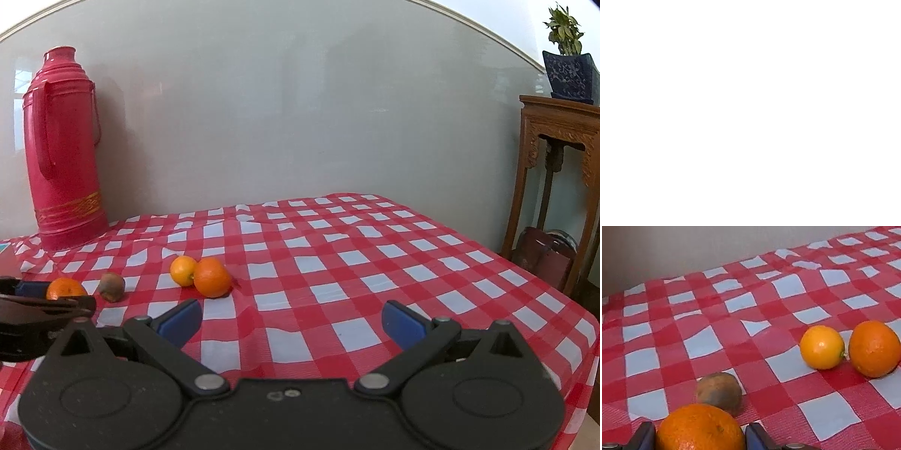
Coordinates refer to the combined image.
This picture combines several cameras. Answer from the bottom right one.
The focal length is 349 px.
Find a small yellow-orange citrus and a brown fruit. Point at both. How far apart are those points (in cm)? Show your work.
Small yellow-orange citrus: at (821, 346), depth ≈ 22.9 cm
Brown fruit: at (719, 392), depth ≈ 20.9 cm
Difference across the image ≈ 7.7 cm
Depth difference = 22.9 - 20.9 = 2.0 cm
Straight-line distance = √(difference across the image² + depth difference²) = √(7.7² + 2.0²) = 8.0 cm
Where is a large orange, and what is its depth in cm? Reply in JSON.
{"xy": [700, 448], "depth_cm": 12.9}
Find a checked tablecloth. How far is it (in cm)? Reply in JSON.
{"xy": [864, 304], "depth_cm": 30.6}
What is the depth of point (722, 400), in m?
0.208
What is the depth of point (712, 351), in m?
0.293
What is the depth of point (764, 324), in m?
0.299
